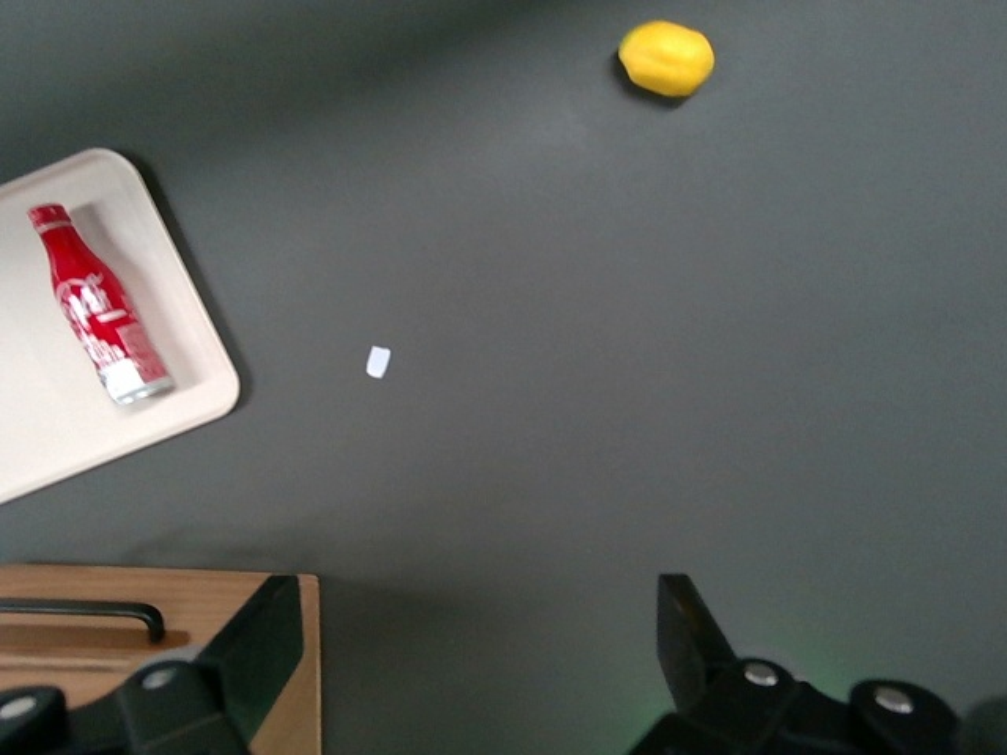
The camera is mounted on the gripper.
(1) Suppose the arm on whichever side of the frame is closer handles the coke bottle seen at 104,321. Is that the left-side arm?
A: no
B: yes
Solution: B
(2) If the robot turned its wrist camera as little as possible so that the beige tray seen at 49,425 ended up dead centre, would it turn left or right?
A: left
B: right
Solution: A
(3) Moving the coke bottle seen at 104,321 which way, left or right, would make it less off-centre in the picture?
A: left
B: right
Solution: B
